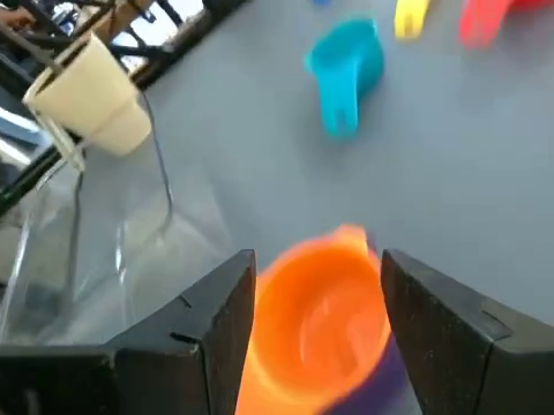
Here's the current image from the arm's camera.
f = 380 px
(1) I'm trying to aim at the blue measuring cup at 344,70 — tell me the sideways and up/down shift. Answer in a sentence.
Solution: Aiming the tool tip at the blue measuring cup at 344,70 without moving forward requires 0.04 meters to the right and 0.05 meters up.
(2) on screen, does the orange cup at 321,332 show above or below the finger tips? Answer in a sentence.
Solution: In the image, the orange cup at 321,332 is below the finger tips.
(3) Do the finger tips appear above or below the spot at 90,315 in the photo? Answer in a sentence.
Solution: The finger tips appear above the spot at 90,315 in the photo.
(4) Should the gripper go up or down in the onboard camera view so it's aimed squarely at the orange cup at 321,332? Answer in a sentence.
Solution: To point straight at the orange cup at 321,332, the robot's hand shifts in its camera picture down.
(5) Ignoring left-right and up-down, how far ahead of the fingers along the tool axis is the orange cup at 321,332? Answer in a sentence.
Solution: Counting only the direction the gripper points, the orange cup at 321,332 is ahead of the jaw tips by 0.10 meters.
